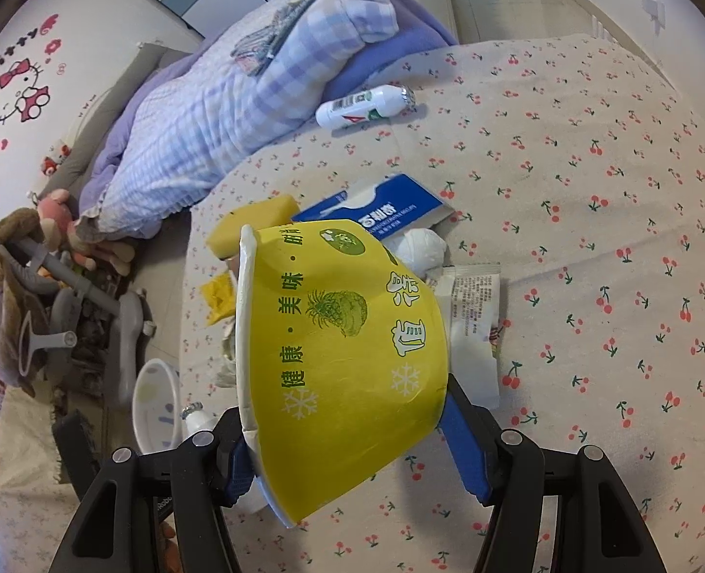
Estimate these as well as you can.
- Estimate how far from the lens the point at column 463, row 275 is. Roughly is fine.
- 19 centimetres
- how far away is the point at column 119, row 168 from the camera in this shot
Roughly is fine.
- 92 centimetres
- Tell me how far into the scene the point at column 533, row 425 sits, measured from the camera. Roughly is fine.
- 15 centimetres
- Taking 30 centimetres as the threshold, is the point at column 455, row 478 beyond it from the camera? True or false?
- False
